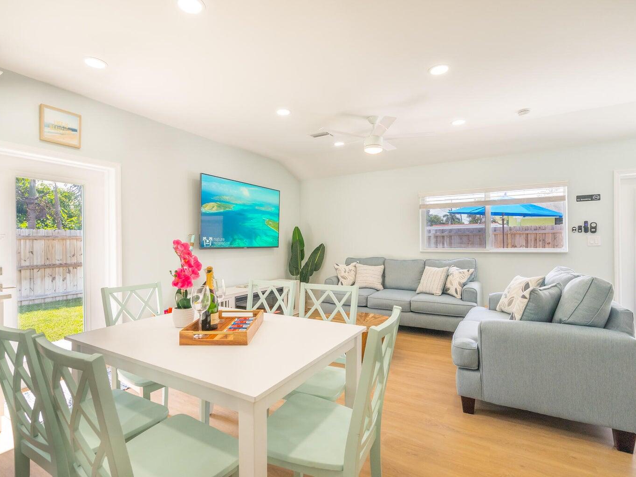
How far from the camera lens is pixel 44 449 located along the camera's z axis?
1136 millimetres

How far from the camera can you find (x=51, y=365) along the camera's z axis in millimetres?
1002

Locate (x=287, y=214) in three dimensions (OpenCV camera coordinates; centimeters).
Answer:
(-54, -41, 578)

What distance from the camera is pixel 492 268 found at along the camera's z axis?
4.75 m

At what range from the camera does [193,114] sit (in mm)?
3334

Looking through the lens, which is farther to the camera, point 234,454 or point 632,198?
point 632,198

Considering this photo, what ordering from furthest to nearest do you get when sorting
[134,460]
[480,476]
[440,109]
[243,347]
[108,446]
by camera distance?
1. [440,109]
2. [480,476]
3. [243,347]
4. [134,460]
5. [108,446]

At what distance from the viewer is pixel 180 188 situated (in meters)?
3.79

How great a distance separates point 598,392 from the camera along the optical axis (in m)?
2.02

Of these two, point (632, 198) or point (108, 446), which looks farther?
point (632, 198)

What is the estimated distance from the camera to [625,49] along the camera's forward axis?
2.31 metres

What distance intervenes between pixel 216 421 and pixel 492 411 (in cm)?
193

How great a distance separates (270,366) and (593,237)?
15.1 feet

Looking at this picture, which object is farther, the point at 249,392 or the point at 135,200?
the point at 135,200

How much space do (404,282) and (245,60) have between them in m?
3.72

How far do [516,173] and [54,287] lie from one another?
17.7ft

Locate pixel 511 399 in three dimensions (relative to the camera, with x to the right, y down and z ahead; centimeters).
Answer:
(125, 105, 223)

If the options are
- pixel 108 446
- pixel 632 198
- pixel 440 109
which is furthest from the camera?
pixel 632 198

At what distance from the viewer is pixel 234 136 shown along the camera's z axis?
409 cm

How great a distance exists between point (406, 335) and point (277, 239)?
239cm

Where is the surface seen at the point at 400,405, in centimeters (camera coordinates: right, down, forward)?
(60, 123, 249)

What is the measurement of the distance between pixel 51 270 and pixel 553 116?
5050 mm

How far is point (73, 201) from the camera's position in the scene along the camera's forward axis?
2935mm
